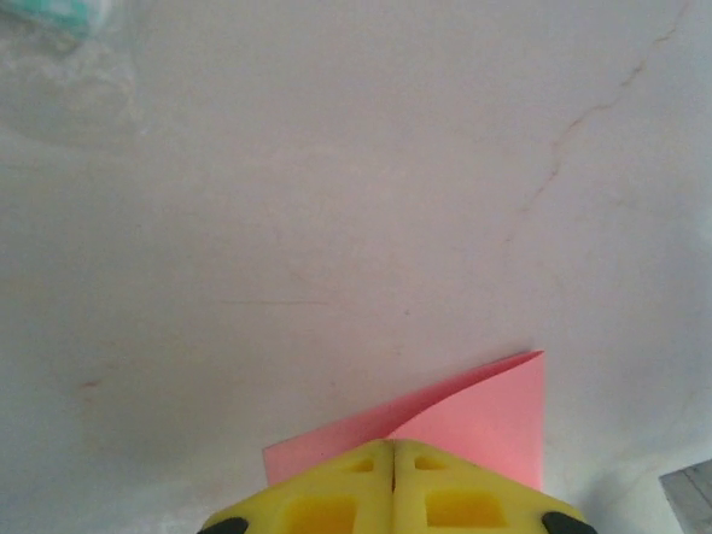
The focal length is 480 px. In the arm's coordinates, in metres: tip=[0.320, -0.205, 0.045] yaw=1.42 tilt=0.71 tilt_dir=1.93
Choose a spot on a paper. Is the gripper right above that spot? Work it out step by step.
Paper: pixel (484, 415)
Where the gripper would land: (320, 417)
Offset right in the picture ≈ 0.058 m
Offset up in the picture ≈ -0.013 m
Picture right, in the arm's axes = (cos(yaw), sin(yaw)) = (cos(1.42), sin(1.42)) = (0.150, 0.989)
Picture up, in the arm's axes = (-sin(yaw), cos(yaw)) = (-0.989, 0.150)
Move = offset right · picture right + offset up · picture up = 0.058 · (0.150, 0.989) + (-0.013) · (-0.989, 0.150) = (0.022, 0.055) m
Goal = tip + move = (0.320, -0.205) + (0.022, 0.055) = (0.342, -0.150) m
Length of the move = √(0.022² + 0.055²) = 0.059 m
Lined up (within 0.02 m)? 0.059 ≥ 0.02, so no
